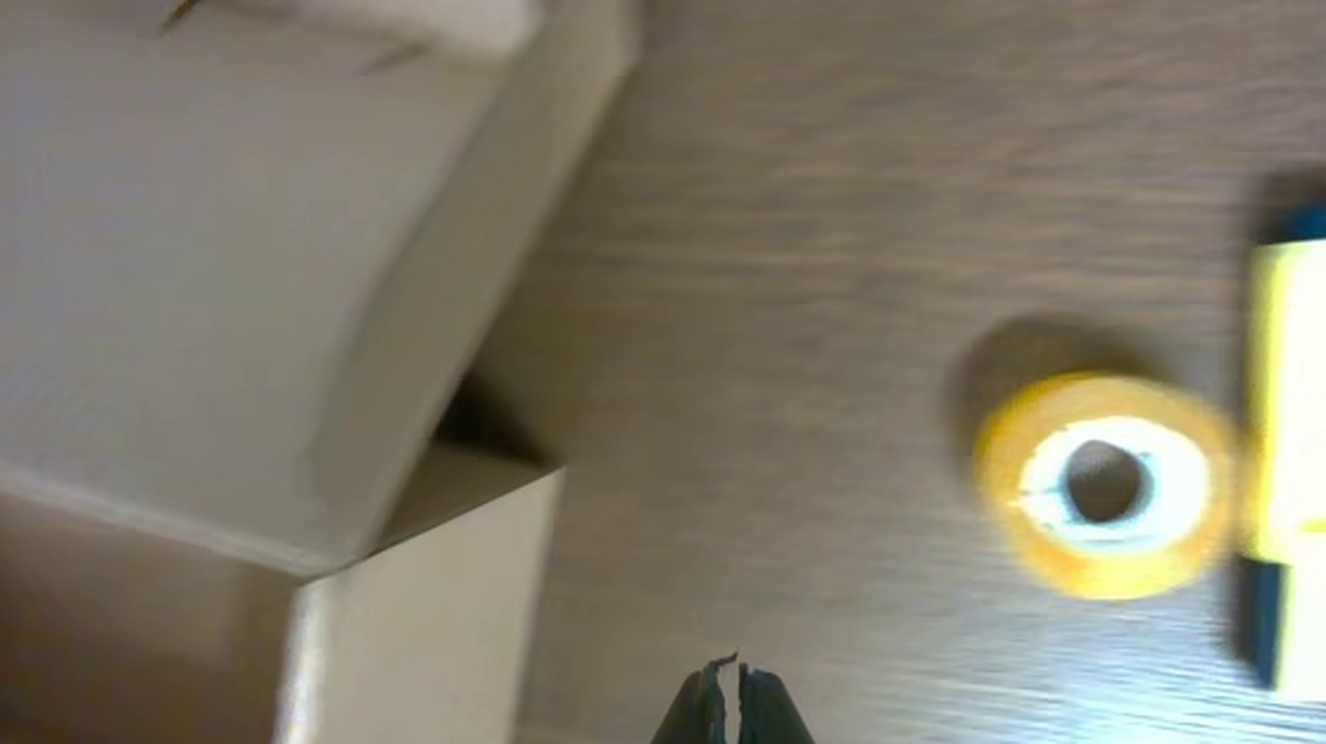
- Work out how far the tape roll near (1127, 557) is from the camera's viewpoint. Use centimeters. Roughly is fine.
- The camera is 18 centimeters from the tape roll near (1127, 557).
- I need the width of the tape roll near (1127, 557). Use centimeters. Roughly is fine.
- Looks like 6 centimeters.
